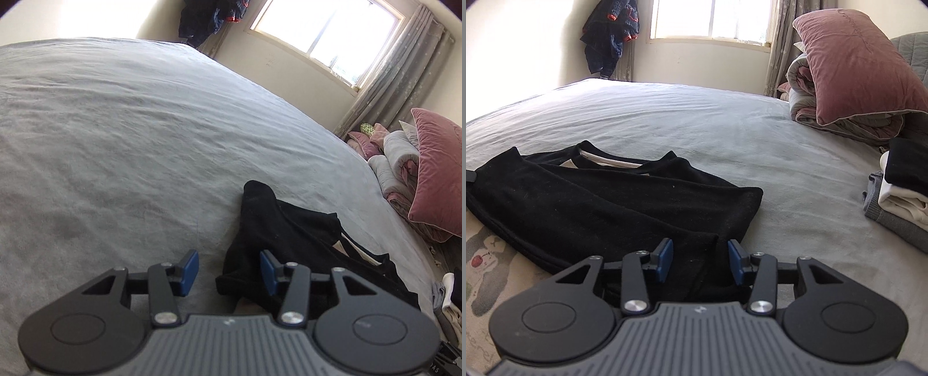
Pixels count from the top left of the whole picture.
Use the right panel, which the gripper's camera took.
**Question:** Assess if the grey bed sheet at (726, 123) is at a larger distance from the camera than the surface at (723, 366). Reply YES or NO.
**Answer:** YES

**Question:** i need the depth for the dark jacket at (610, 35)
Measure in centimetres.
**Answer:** around 165.2 centimetres

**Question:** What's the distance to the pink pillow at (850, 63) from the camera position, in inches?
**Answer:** around 16.1 inches

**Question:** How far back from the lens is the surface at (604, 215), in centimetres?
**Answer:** around 15.9 centimetres

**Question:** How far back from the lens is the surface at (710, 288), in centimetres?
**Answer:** around 12.3 centimetres

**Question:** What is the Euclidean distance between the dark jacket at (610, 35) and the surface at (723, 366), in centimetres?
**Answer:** around 250.2 centimetres

